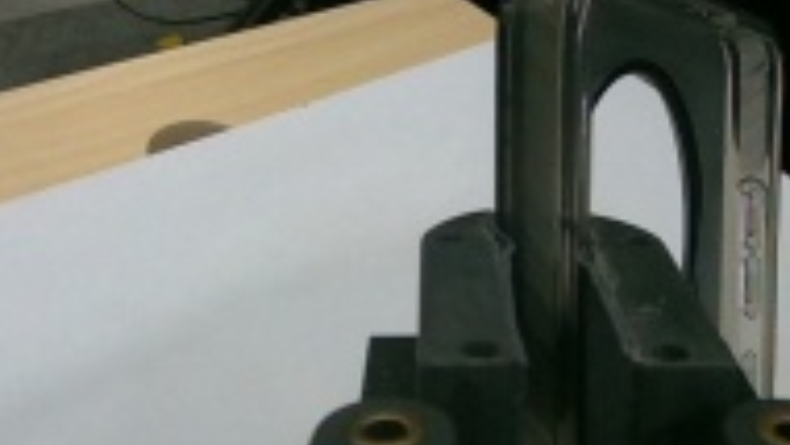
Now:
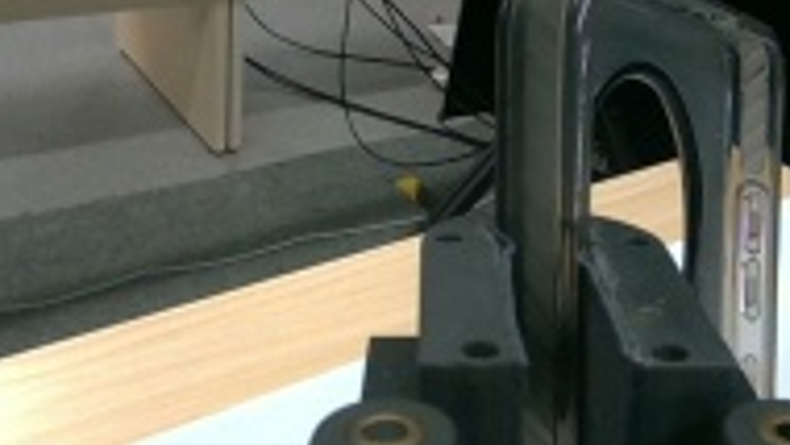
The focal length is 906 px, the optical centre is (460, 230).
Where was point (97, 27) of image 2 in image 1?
out of view
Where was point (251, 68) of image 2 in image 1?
out of view
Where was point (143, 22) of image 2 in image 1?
out of view
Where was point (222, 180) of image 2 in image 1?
out of view
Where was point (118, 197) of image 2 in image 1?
out of view
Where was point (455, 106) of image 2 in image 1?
out of view
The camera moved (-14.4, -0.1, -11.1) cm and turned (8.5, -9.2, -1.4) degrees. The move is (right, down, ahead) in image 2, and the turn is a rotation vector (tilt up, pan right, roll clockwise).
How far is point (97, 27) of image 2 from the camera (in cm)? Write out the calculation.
Same point in image 1: out of view, so can't triangulate
Depth ≈ 231.4 cm
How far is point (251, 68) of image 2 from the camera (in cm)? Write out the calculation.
Same point in image 1: out of view, so can't triangulate
Depth ≈ 222.3 cm
